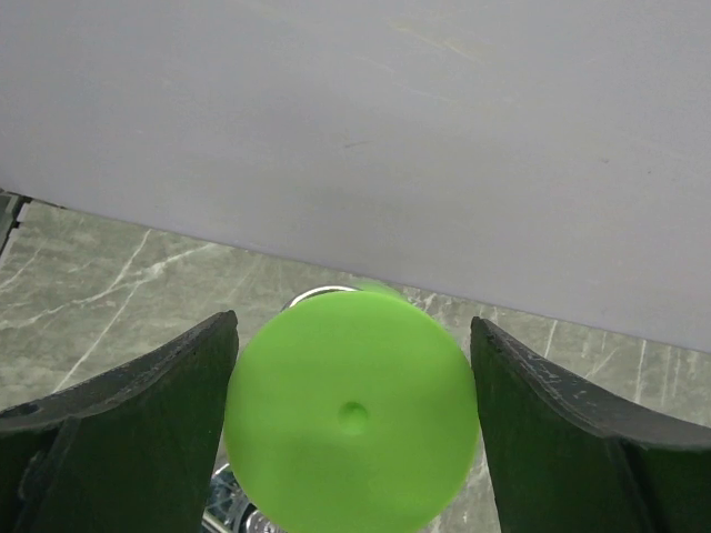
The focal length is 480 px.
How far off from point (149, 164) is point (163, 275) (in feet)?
0.416

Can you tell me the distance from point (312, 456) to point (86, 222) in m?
0.471

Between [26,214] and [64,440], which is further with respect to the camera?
[26,214]

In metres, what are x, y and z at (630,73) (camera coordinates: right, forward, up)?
(0.165, 0.279, 0.116)

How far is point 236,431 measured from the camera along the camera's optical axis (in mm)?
132

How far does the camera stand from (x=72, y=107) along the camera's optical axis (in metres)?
0.379

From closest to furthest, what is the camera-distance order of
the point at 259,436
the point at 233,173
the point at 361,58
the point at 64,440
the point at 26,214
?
the point at 64,440 < the point at 259,436 < the point at 361,58 < the point at 233,173 < the point at 26,214

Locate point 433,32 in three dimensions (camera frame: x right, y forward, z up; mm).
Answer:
(46, 275, 135)

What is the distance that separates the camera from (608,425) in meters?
0.068

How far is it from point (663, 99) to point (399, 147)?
0.179 m

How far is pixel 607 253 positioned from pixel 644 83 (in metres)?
0.224

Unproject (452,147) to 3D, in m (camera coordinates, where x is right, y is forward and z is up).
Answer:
(0.074, 0.362, 0.091)

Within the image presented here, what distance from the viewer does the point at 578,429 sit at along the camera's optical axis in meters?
0.070

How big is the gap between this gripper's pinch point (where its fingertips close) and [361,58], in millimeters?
212

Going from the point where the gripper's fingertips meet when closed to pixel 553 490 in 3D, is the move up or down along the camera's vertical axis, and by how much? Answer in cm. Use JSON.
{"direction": "down", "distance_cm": 2.0}

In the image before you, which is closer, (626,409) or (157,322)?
(626,409)

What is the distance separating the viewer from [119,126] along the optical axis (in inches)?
15.45

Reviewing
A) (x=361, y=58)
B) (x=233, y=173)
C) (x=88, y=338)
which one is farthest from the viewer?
(x=88, y=338)

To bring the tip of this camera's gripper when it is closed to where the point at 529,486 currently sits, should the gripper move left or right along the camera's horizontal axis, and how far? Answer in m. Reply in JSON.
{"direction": "right", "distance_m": 0.034}

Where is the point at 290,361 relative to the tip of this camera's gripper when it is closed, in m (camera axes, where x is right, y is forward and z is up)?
(-0.018, -0.018, -0.007)

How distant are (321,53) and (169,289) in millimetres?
310

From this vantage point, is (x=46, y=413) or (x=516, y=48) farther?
(x=516, y=48)

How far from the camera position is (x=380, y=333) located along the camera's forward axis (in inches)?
5.20

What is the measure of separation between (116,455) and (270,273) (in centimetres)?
46.7

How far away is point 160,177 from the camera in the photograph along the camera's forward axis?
1.468ft

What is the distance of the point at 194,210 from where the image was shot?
0.492m

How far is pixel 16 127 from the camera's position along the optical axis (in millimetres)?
412
